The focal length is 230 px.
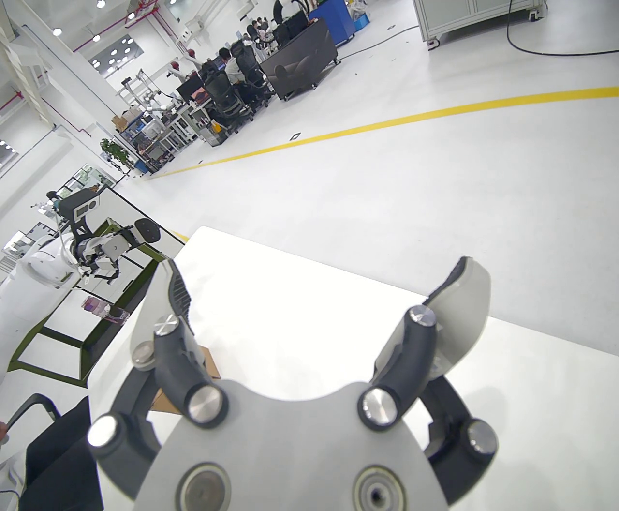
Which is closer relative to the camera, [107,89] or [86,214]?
[86,214]

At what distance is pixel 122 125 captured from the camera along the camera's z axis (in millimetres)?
4823

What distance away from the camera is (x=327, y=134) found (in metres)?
2.237

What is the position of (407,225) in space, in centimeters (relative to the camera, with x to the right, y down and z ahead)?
(52.5, -8.8, 114.4)

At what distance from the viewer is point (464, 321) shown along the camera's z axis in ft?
0.245

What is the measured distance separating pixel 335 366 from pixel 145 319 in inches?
11.09

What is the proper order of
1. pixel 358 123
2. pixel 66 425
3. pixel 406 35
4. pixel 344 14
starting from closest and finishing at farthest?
pixel 66 425 < pixel 358 123 < pixel 406 35 < pixel 344 14

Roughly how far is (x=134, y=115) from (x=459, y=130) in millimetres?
6304

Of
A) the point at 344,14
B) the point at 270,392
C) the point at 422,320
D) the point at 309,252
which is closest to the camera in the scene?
the point at 422,320

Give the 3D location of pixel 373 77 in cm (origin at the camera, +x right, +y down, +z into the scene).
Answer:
(83.6, -195.5, 263.1)

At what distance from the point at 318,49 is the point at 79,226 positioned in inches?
145.29

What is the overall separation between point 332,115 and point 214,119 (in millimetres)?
2336

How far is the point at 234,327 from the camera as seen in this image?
453 millimetres

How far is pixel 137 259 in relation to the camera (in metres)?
1.503

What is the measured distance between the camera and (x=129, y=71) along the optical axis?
5.727m

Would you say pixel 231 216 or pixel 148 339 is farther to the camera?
pixel 231 216

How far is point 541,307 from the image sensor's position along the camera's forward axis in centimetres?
66.4

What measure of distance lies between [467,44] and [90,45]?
8230mm

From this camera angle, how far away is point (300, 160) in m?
2.215

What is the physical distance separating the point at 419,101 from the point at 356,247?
1.463 m

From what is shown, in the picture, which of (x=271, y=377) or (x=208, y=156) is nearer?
(x=271, y=377)

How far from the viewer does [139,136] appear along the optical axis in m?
4.894

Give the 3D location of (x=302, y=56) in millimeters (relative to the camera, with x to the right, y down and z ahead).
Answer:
(-5, -2502, 2991)
